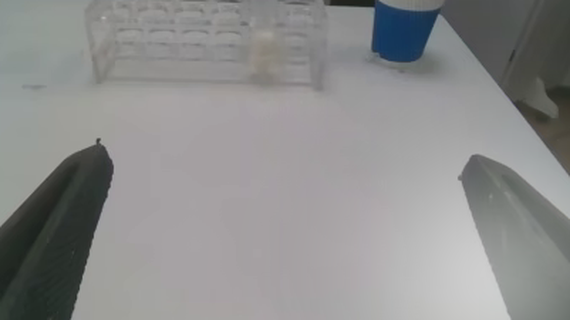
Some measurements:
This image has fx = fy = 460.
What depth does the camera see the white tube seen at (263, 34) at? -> 18.5 inches
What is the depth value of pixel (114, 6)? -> 19.0 inches
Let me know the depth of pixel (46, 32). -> 22.3 inches
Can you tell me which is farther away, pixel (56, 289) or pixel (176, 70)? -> Pixel (176, 70)
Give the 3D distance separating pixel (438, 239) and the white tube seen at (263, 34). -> 10.3 inches
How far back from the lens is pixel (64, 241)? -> 3.5 inches
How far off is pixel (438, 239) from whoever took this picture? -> 13.2 inches
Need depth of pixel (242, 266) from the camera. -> 11.9 inches
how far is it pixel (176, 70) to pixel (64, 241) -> 16.9 inches
